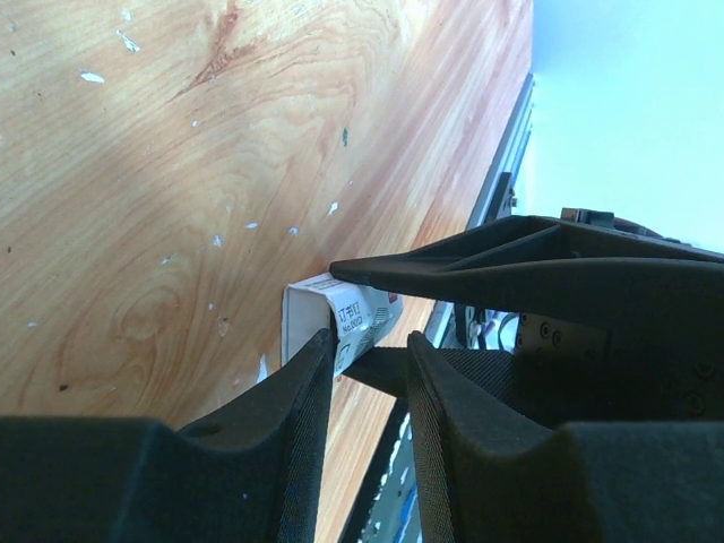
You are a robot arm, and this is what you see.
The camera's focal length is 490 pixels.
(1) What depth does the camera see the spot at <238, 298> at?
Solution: 13.1 cm
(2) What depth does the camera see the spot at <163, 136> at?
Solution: 10.1 cm
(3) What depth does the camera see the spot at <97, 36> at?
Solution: 8.5 cm
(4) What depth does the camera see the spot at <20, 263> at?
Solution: 7.9 cm
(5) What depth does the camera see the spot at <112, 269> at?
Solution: 9.5 cm
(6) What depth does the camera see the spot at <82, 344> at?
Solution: 9.1 cm
